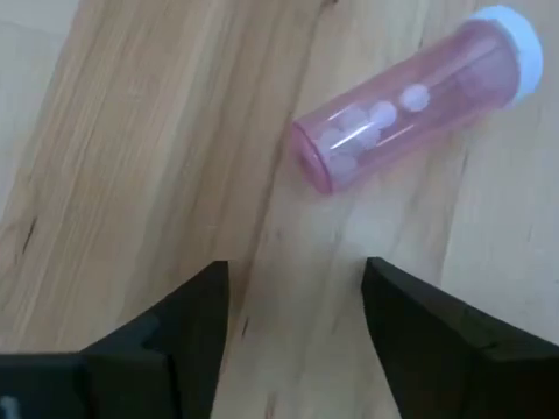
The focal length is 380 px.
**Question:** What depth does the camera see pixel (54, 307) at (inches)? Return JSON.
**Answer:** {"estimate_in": 4.0}

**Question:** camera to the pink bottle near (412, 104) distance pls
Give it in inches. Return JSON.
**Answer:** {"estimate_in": 4.4}

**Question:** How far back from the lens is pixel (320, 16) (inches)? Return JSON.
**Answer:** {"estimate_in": 4.5}

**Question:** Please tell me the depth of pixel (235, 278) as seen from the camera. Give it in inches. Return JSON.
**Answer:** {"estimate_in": 4.1}

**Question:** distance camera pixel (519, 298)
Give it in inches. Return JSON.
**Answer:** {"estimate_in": 4.2}

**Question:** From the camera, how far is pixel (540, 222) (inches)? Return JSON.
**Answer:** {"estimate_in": 4.3}

